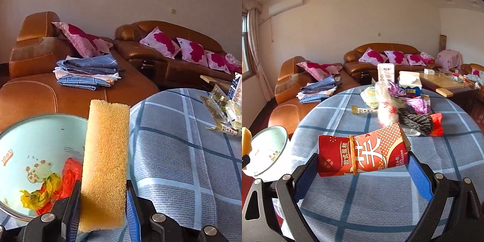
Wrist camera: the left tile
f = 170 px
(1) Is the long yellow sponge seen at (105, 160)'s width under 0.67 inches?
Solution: No.
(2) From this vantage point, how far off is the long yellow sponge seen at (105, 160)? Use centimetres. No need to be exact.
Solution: About 11 centimetres.
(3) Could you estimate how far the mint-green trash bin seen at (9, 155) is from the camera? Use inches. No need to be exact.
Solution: About 12 inches.
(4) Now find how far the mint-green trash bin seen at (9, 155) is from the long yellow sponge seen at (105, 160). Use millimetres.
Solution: About 261 millimetres.
